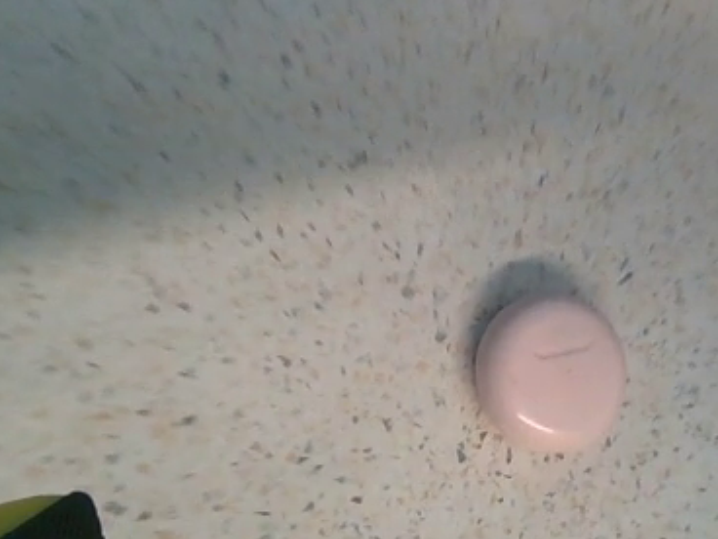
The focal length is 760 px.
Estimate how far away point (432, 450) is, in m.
0.231
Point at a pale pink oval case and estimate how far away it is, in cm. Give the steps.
Pixel: (549, 364)
Edges: (550, 297), (550, 452)
Span in pixels = 452 - 297 = 155 px
Physical span ≈ 4.6 cm
Distance from the camera = focal length × physical span / span in pixels = 760 × 4.6 / 155 = 22.6 cm
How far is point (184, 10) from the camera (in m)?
0.229
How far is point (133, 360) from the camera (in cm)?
20.5
